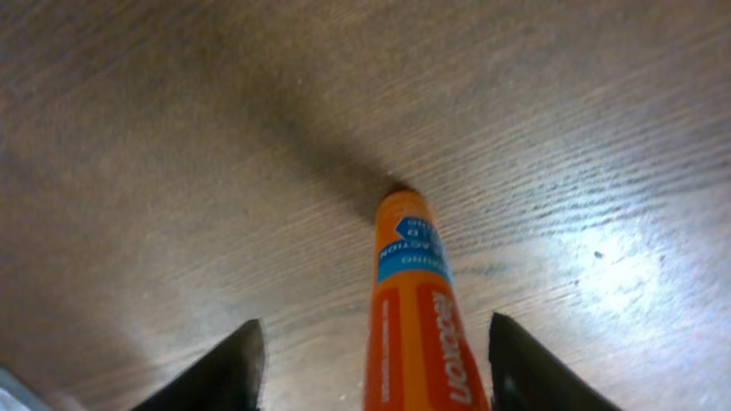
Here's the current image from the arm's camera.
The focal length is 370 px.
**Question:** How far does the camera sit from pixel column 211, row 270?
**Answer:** Roughly 19.8 centimeters from the viewpoint.

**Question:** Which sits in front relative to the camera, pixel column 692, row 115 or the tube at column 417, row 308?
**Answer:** The tube at column 417, row 308 is in front.

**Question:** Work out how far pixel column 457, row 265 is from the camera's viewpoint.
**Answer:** About 18.8 centimeters from the camera.

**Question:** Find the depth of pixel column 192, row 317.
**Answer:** 21.1 centimeters.

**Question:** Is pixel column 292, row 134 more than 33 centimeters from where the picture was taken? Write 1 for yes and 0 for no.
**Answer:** 0

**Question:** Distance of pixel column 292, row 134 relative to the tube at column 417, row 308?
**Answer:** 10.5 centimeters

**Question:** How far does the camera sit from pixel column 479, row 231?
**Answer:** Looks like 18.1 centimeters.

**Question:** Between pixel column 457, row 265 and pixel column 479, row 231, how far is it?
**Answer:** 2.1 centimeters

